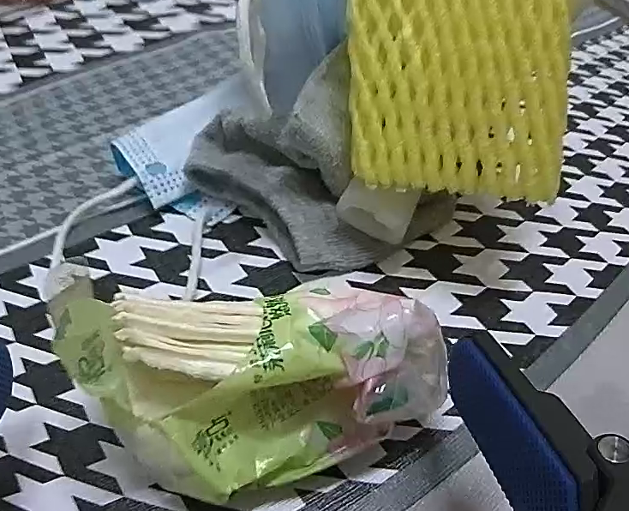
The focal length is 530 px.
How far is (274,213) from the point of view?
6.59 inches

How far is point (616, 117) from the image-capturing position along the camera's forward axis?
0.827ft

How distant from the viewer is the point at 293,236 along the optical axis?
161 mm

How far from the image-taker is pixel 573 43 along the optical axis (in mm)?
311

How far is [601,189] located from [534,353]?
99 mm

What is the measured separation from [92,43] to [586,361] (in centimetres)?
29.4

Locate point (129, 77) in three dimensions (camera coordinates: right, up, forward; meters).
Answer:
(-0.093, 0.089, 0.245)

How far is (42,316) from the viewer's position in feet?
0.492

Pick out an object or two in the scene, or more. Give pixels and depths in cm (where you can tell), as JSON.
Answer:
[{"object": "grey sock", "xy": [268, 177], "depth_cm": 16.6}, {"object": "yellow foam net", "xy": [461, 14]}, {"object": "green tissue pack", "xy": [259, 383], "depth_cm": 9.9}]

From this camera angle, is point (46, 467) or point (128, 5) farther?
point (128, 5)

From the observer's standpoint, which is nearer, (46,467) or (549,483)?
(549,483)

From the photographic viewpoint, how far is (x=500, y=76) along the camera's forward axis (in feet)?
0.394

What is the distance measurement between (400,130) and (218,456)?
8.8cm

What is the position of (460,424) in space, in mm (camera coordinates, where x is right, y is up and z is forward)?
(42, -47, 139)

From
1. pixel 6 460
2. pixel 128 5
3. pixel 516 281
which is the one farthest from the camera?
pixel 128 5

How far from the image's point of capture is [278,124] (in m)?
0.158

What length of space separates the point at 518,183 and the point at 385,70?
0.147ft

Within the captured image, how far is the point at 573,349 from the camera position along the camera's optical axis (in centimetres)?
15.6
